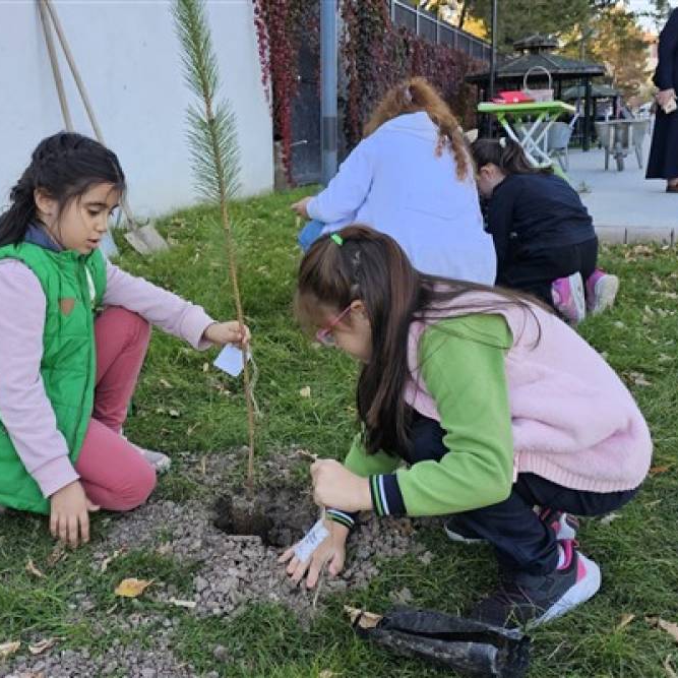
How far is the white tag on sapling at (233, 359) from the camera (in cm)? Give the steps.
Endpoints: (217, 355), (244, 369)
Physical size ≈ 8.4 cm
Size in pixels = sqrt((244 - 217)^2 + (369 - 355)^2) = 30 px
Focal length ≈ 790 px
Distance = focal length * physical size / size in pixels = 790 * 8.4 / 30 = 221.2 cm
